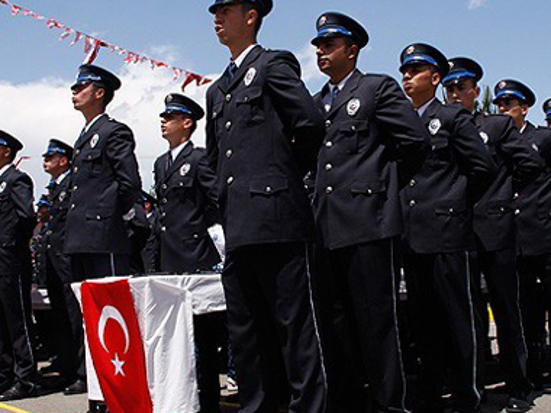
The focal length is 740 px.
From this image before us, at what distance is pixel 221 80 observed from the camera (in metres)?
4.34

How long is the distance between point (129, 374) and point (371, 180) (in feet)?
6.06

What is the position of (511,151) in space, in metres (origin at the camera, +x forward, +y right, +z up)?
(5.56, 1.79, 0.42)

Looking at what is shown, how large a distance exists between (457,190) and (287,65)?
5.16 feet

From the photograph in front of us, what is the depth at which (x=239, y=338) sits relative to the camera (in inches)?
162

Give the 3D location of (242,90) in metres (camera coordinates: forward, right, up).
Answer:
(4.11, -0.18, 0.64)

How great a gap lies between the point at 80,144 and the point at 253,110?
2.46m

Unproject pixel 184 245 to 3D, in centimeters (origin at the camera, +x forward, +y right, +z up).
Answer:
(634, -77, -33)

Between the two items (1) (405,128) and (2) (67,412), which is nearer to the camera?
(1) (405,128)

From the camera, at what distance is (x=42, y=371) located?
8885 millimetres

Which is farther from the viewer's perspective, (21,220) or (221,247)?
(21,220)

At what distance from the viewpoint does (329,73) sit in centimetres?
467

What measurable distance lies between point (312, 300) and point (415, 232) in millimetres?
1269

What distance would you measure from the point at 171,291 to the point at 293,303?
81 centimetres

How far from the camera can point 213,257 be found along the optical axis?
6.36 metres

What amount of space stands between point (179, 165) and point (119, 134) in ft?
2.32

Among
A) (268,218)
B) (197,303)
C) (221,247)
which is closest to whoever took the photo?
(268,218)

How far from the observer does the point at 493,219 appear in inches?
211

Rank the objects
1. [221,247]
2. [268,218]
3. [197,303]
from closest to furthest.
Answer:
[268,218]
[197,303]
[221,247]

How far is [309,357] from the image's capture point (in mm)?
3893

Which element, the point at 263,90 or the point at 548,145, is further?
the point at 548,145

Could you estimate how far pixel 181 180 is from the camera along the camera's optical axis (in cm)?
641

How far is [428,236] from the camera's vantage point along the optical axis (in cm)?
488
